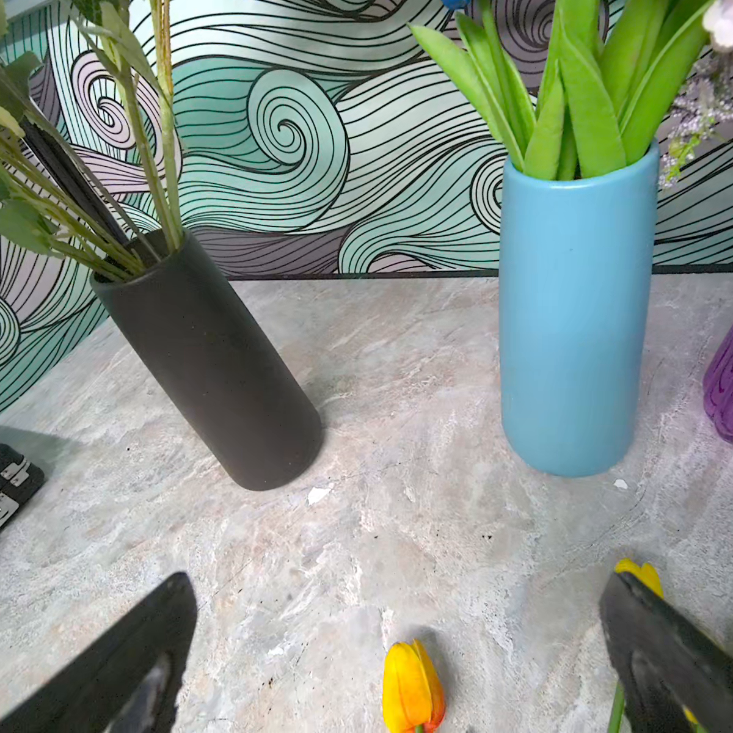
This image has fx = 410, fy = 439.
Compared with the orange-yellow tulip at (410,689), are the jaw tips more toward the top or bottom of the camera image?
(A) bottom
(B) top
B
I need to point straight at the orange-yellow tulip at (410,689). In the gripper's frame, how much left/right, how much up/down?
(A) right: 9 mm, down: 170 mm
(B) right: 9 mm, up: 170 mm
A
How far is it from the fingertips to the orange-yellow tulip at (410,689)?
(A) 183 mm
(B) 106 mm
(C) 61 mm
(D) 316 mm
A
